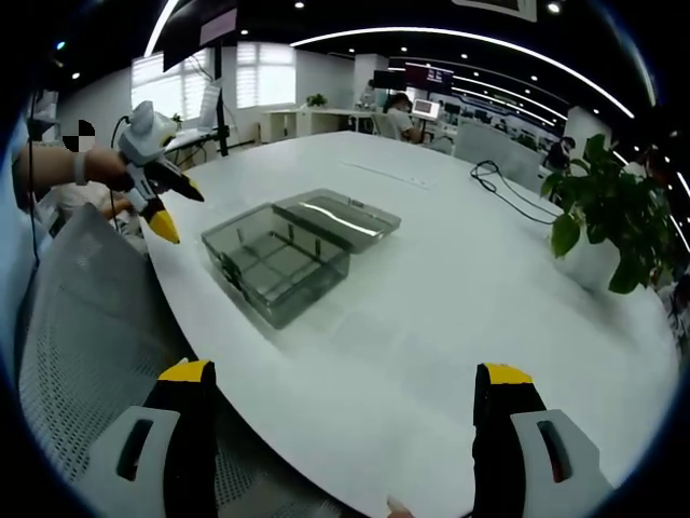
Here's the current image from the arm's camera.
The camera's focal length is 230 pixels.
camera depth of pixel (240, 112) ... 360.0 centimetres.
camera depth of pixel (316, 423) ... 14.6 centimetres.
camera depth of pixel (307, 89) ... 414.9 centimetres.
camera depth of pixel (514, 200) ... 58.0 centimetres.
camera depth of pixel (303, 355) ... 19.2 centimetres.
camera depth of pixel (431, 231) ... 36.8 centimetres.
